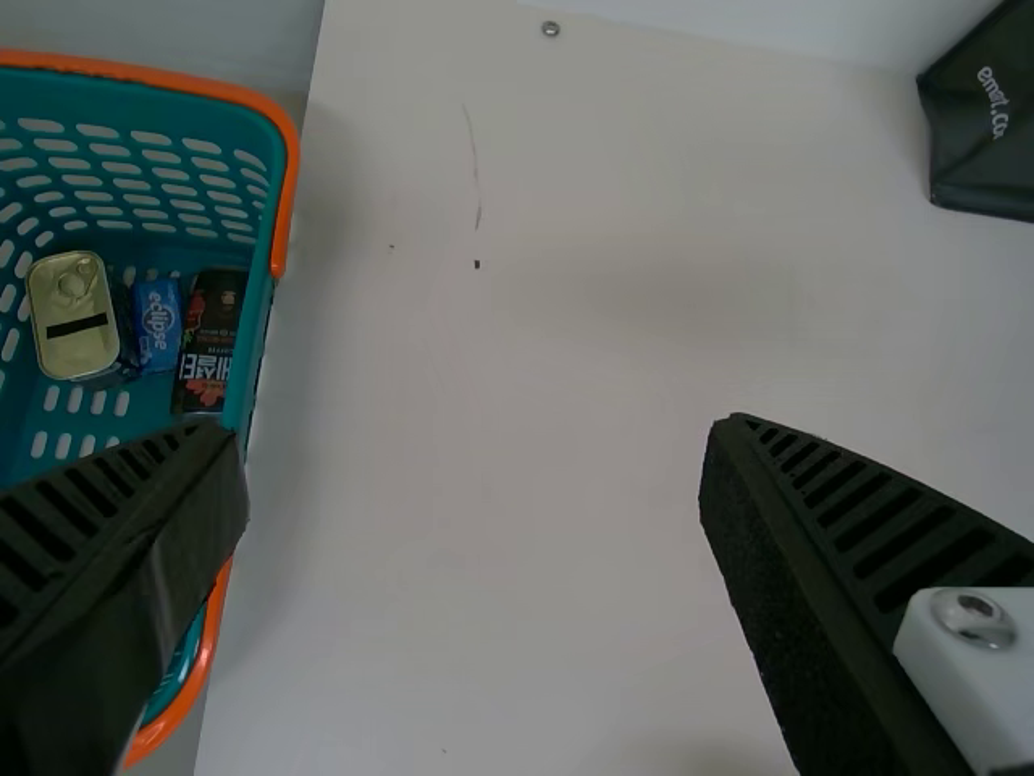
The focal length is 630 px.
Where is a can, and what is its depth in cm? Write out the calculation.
Position in the image: (73, 316)
Edges: (33, 323), (112, 310)
Size in pixels = sqrt((112 - 33)^2 + (323 - 310)^2) = 80 px
Real size ≈ 5.6 cm
Distance from the camera = focal length * real size / size in pixels = 630 * 5.6 / 80 = 44.1 cm
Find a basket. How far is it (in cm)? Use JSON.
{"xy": [280, 178], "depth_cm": 35.6}
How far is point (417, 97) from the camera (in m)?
0.457
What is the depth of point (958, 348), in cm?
47.0
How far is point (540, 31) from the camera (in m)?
0.487
